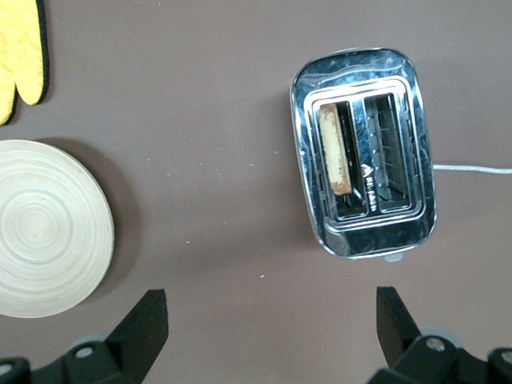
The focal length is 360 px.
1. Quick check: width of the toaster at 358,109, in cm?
15.4 cm.
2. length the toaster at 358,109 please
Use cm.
24.4 cm.
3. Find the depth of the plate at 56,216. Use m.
0.606 m.
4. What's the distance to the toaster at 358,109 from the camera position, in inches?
16.2 in.
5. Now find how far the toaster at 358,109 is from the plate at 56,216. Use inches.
21.4 in.
